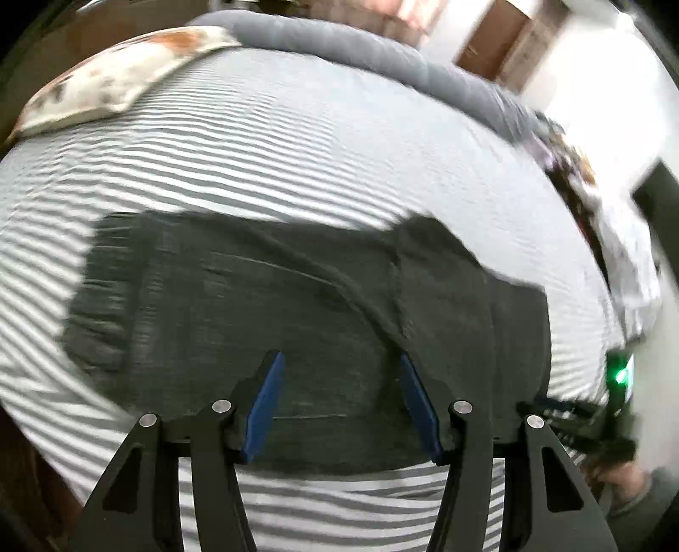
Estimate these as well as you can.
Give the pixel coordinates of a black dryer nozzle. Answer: Not in the image.
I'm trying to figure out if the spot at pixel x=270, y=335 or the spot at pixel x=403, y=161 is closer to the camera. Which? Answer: The spot at pixel x=270, y=335.
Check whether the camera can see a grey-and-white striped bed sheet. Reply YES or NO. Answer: YES.
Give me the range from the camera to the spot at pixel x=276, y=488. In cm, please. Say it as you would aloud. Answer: Thirteen centimetres.
